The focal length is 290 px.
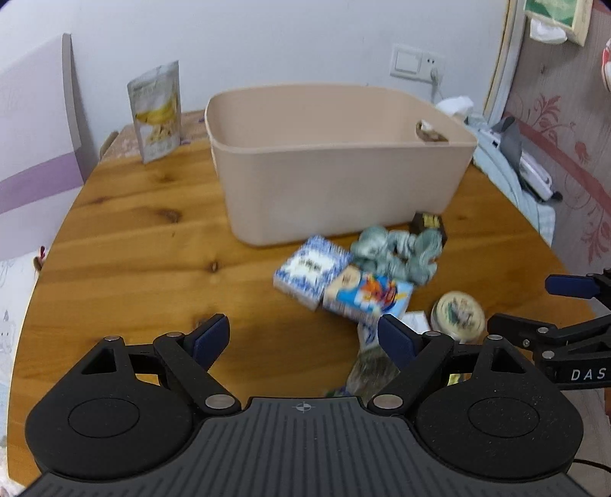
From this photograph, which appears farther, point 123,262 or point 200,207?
point 200,207

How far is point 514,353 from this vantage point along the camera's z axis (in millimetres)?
71

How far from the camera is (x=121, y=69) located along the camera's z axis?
451mm

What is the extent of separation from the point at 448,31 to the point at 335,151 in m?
0.716

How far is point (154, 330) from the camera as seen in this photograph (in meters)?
0.222

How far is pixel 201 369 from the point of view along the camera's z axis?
74mm

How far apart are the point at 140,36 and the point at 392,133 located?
0.575 m

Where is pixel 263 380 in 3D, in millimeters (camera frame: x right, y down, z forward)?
(-31, 100, 201)

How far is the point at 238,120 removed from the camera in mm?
355

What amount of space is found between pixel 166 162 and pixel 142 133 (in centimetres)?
6.7

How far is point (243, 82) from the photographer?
22.48 inches

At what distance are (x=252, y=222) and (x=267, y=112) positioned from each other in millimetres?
195

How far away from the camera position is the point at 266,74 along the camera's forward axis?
569 millimetres

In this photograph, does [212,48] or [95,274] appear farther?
[212,48]

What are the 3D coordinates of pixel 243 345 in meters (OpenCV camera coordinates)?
(-0.049, 0.077, 0.221)

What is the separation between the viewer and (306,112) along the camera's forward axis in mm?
378

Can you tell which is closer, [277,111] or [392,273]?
[392,273]

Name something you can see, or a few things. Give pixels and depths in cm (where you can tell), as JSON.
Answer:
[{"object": "small dark box", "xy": [429, 223]}, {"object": "cartoon-printed box", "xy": [368, 296], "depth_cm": 21.8}, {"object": "round wooden table", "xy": [144, 244], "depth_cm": 29.1}, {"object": "beige plastic bin", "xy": [336, 161], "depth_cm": 22.1}, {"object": "blue-patterned box", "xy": [311, 269], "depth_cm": 25.1}, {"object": "round tin", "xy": [458, 316], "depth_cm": 22.2}]
